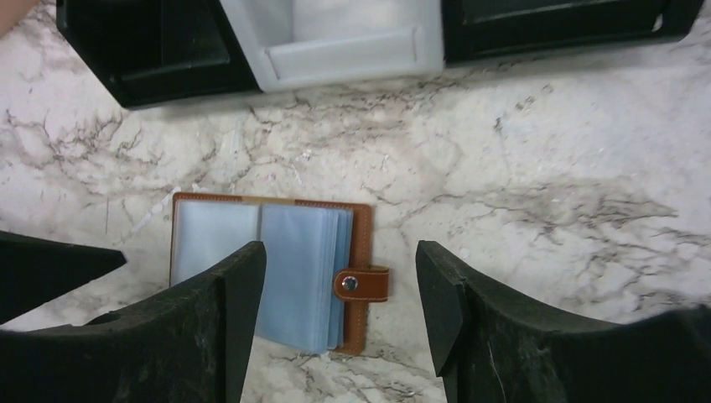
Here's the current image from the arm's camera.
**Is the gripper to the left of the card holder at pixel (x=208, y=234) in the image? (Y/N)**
N

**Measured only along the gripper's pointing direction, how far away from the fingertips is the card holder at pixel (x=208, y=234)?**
85 mm

